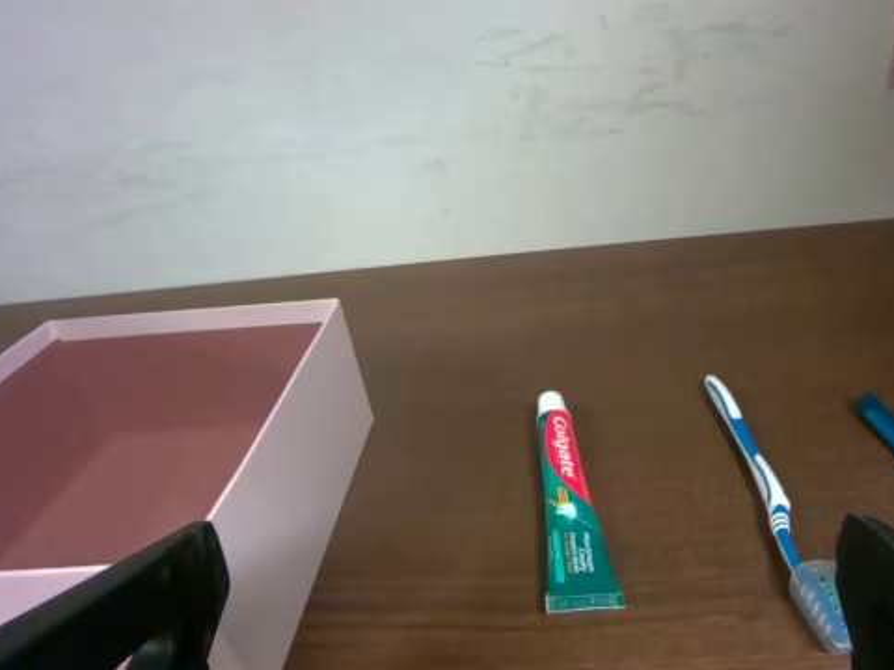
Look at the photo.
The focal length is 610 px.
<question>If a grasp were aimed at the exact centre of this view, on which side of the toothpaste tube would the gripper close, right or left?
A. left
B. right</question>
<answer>A</answer>
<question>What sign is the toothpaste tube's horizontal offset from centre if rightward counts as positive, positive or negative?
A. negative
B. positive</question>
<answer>B</answer>
